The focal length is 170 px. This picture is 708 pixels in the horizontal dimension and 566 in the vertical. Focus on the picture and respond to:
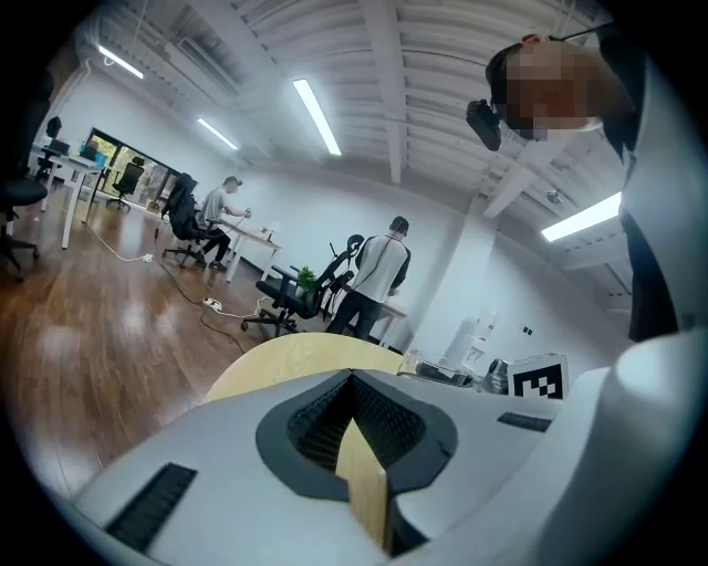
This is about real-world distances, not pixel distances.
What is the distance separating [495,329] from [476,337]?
71.3cm

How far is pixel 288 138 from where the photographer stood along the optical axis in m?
3.188

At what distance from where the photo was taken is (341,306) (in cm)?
165.8

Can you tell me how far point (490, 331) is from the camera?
1.955 metres

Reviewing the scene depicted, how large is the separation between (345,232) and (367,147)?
5.509ft

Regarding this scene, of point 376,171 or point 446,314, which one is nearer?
point 446,314

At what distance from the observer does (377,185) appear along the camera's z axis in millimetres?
2992

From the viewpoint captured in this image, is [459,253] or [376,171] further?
[376,171]

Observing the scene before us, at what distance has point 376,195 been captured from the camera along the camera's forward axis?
2.988 metres

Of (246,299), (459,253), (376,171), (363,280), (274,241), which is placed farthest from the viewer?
(274,241)

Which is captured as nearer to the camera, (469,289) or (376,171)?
(469,289)

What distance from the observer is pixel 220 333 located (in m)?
1.179

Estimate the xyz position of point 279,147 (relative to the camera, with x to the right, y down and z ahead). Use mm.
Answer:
(-2128, -3763, 3710)

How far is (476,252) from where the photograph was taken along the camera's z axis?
2.318 metres

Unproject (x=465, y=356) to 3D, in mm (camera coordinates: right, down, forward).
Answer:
(1512, 1032, 1976)

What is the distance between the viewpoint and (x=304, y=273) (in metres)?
1.567

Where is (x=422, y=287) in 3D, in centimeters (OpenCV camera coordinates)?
(110.7, 9.8, 269.8)

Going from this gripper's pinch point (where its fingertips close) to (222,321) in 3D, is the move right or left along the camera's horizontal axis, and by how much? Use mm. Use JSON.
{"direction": "left", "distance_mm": 1275}

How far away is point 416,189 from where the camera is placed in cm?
273.2

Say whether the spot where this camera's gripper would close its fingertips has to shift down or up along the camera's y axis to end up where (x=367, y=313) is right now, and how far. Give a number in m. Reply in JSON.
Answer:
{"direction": "down", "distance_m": 0.241}

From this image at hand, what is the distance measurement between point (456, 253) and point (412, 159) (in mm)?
1757

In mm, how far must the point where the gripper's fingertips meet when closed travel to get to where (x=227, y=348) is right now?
1473

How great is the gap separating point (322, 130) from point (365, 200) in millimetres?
1493

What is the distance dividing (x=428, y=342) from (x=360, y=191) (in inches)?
118.20

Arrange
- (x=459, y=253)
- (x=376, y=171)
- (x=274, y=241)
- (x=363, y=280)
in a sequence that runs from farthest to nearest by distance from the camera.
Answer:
(x=274, y=241)
(x=376, y=171)
(x=459, y=253)
(x=363, y=280)

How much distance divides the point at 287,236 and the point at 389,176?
8.062 feet

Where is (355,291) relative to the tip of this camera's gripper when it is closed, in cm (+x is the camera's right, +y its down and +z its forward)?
(-0.8, 3.4, 147.7)
